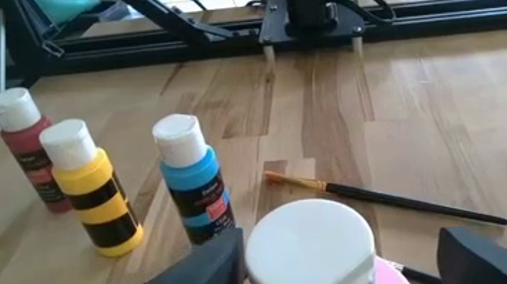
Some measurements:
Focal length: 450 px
**Which way, left or right, should the view swing so the shot moves off the white cap at <312, 241> and onto the yellow bottle at <84, 174>?**
Left

**Should a gripper that must stay clear of the yellow bottle at <84, 174> avoid moving right from the white cap at <312, 241>, as seen by the camera?**
No

**Would the white cap at <312, 241> need a longer hook than the yellow bottle at <84, 174> to pull it in to the camera?**
No

